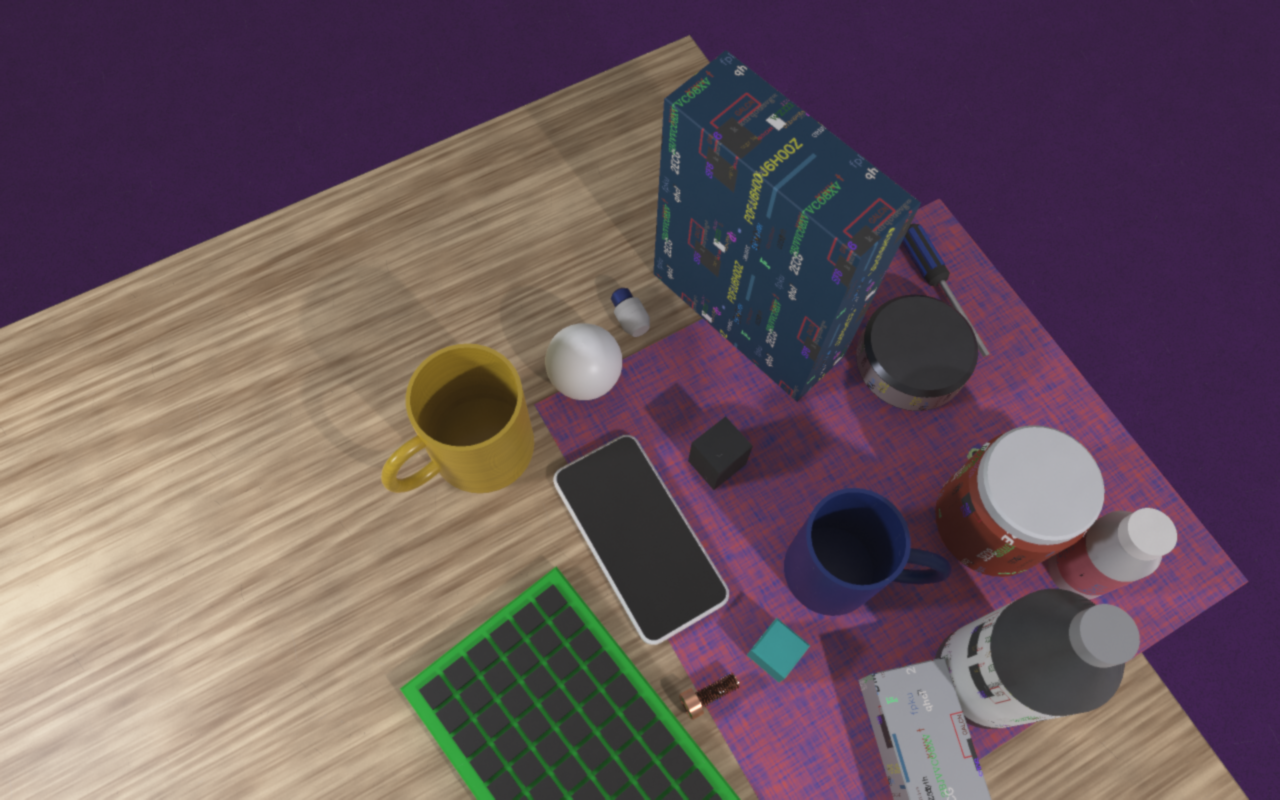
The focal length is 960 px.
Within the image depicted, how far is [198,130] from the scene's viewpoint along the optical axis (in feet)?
5.914

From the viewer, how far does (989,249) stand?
5.691 feet

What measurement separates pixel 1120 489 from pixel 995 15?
153.9cm

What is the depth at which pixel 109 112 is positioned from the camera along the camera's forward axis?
1.815 metres

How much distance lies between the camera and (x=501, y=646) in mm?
643

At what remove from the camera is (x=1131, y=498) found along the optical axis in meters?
0.707

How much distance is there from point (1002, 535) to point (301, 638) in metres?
0.471

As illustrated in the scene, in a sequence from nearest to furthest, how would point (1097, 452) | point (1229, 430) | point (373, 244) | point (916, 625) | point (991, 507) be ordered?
point (991, 507) → point (916, 625) → point (1097, 452) → point (373, 244) → point (1229, 430)

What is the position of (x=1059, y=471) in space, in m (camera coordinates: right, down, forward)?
(0.266, 0.045, 0.610)

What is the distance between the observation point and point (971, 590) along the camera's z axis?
2.229ft

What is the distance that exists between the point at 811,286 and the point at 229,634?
455mm

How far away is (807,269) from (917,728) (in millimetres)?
296

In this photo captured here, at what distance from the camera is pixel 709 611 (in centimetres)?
66.3

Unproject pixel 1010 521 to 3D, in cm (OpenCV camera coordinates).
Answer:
(23.0, 7.5, 59.8)

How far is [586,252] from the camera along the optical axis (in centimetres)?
77.9

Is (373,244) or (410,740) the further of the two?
(373,244)

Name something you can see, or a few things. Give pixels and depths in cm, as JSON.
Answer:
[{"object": "plug", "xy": [630, 312], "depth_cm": 73.5}, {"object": "mug", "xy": [465, 414], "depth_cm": 72.0}]
